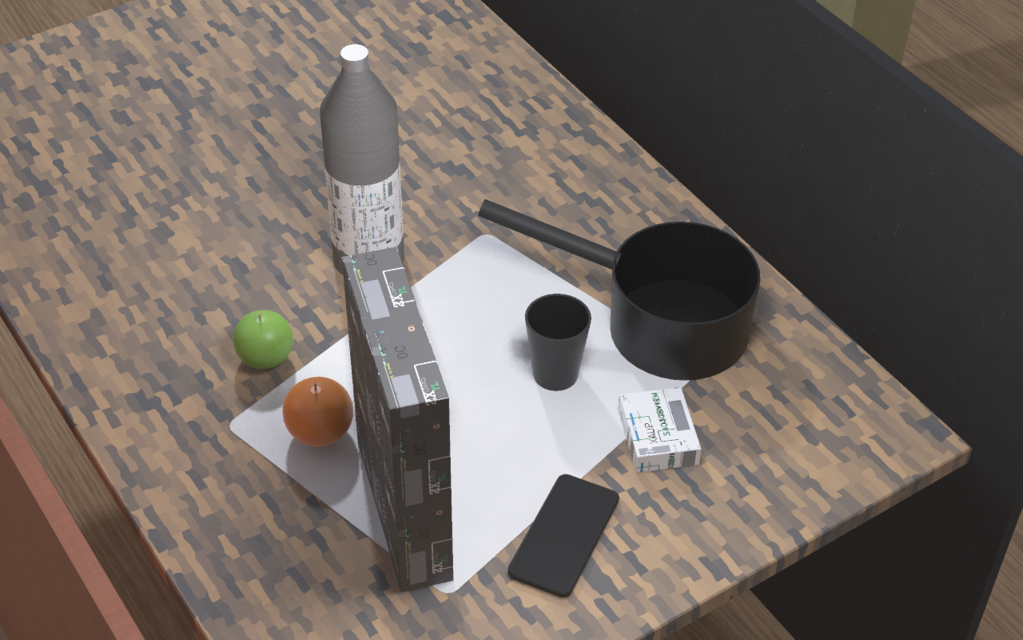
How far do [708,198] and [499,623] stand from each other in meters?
0.853

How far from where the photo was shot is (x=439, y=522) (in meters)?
1.650

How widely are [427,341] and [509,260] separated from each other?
0.506 meters

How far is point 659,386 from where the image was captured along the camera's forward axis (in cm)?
191.7

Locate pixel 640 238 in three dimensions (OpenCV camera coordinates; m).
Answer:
(0.152, -0.096, 1.967)

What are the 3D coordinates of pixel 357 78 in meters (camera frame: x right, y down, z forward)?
(-0.170, -0.267, 1.848)

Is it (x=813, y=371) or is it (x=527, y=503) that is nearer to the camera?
(x=527, y=503)

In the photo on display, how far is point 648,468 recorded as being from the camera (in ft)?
5.990

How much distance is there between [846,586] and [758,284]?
71.6 cm

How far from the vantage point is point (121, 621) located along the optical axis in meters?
1.433

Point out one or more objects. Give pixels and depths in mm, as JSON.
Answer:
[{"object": "phone", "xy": [563, 535], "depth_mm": 1758}, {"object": "box", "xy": [400, 418], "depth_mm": 1523}]

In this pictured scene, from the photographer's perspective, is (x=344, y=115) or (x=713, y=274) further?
(x=713, y=274)

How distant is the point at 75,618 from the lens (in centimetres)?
163.9

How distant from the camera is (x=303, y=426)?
1.804 m

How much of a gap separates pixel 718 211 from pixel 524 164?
30.9 cm

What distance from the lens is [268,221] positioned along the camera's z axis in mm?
2108

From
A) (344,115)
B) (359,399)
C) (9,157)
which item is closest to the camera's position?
(359,399)

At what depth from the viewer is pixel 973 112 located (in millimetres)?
3571
